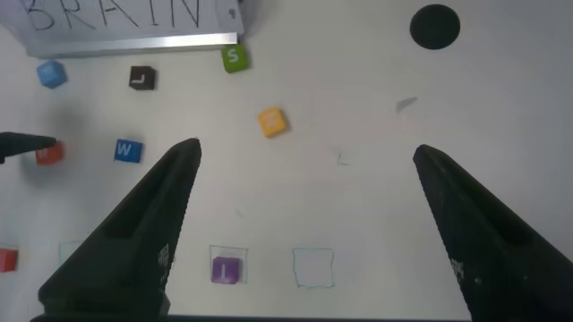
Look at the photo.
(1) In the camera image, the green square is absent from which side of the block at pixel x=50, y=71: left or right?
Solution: left
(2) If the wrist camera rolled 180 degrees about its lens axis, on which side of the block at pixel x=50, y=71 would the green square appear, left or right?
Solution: left
